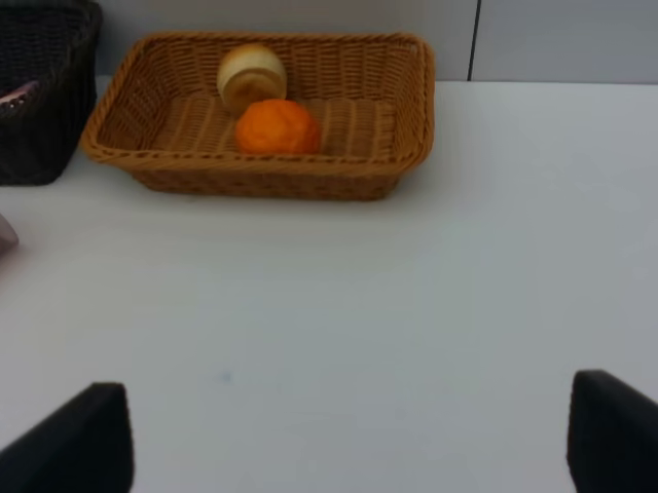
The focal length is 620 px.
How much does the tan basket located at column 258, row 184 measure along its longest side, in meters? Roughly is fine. about 0.29 meters
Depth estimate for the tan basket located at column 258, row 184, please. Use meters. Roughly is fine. about 0.54 meters
